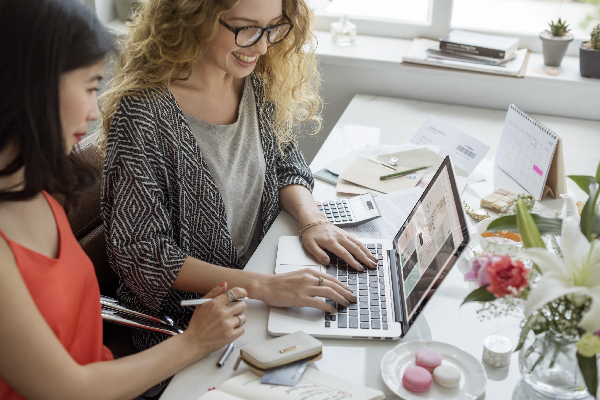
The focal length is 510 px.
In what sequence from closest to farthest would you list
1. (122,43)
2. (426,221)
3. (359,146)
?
(426,221)
(122,43)
(359,146)

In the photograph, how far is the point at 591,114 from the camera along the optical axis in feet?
6.07

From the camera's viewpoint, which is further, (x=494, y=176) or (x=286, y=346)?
(x=494, y=176)

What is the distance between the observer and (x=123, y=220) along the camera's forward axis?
1.06 metres

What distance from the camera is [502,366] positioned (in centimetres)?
86

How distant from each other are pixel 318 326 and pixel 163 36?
719 millimetres

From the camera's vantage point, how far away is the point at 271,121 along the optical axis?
1420mm

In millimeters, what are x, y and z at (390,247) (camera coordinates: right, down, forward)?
(206, 109, 1178)

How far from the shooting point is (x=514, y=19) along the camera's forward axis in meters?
2.09

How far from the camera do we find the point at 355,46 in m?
2.15

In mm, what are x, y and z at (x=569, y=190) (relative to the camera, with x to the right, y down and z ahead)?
(738, -26, 1405)

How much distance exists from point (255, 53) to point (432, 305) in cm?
70

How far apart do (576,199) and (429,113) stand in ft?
2.26

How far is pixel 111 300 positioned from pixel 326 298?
0.48 m

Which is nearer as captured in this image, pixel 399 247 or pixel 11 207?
pixel 11 207

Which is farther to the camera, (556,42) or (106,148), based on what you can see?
(556,42)

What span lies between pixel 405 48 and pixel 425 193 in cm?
127

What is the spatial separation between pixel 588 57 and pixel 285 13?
45.9 inches

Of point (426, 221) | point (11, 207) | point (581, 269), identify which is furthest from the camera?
point (426, 221)

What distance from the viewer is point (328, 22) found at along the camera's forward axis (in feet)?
7.55

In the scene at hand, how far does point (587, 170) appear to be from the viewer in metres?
1.50

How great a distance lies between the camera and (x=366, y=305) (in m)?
0.99

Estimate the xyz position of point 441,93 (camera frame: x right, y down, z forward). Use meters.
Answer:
(0.55, -0.42, 2.00)
